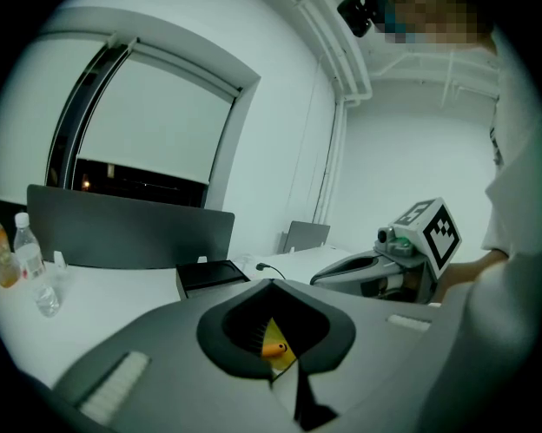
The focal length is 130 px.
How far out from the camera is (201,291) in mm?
295

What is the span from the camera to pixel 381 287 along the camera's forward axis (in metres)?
0.11

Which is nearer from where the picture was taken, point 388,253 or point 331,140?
point 388,253

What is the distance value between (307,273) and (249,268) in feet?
1.09

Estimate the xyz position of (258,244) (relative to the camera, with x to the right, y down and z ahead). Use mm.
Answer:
(-80, 178, 823)

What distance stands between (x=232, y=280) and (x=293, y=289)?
1.169ft

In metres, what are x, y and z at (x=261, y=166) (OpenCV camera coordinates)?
(-0.055, -0.276, 0.688)

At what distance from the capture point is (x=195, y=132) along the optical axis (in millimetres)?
561

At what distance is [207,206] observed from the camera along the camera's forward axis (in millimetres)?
697

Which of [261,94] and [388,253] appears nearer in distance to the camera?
[388,253]

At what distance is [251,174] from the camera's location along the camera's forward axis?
654 mm

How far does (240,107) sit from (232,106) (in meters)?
0.13

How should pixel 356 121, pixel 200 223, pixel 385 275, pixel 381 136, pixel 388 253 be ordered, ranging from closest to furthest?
pixel 385 275
pixel 388 253
pixel 200 223
pixel 381 136
pixel 356 121

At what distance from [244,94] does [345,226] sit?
1.60 m

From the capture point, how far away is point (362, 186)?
52.98 inches

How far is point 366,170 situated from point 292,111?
1.16 m

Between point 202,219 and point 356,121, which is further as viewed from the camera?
point 356,121

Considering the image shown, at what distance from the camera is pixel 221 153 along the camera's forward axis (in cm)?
64.6

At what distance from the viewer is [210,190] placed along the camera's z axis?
686 millimetres

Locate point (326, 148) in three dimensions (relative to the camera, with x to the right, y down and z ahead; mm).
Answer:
(605, -742, 1277)

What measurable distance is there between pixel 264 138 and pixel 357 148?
1.43 meters

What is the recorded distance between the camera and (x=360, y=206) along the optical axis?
4.457 feet

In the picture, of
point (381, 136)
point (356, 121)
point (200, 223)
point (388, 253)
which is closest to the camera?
point (388, 253)
